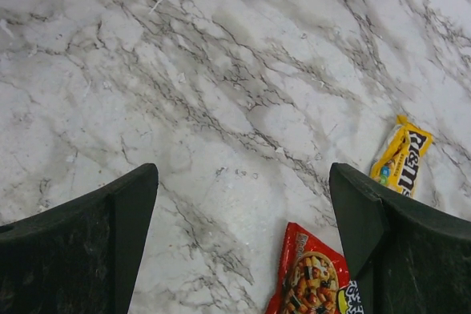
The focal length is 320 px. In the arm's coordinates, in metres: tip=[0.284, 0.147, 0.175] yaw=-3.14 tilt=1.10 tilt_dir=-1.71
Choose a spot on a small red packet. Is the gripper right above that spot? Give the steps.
Small red packet: at (311, 284)
Spot straight below the gripper: (203, 182)
Error right in the picture ≈ 0.090 m
Error up in the picture ≈ -0.089 m
Picture right, in the arm's axes = (cos(yaw), sin(yaw)) = (cos(-3.14), sin(-3.14)) = (-1.000, -0.002)
Picture up, in the arm's axes = (-sin(yaw), cos(yaw)) = (0.002, -1.000)
Move = error right * picture right + error up * picture up = 0.090 * (-1.000, -0.002) + (-0.089) * (0.002, -1.000) = (-0.090, 0.089) m
Target = tip + move = (0.284, 0.147) + (-0.090, 0.089) = (0.194, 0.236) m
Length of the move = sqrt((-0.090)^2 + 0.089^2) = 0.127 m
Lined up (within 0.02 m)? 0.127 >= 0.02, so no
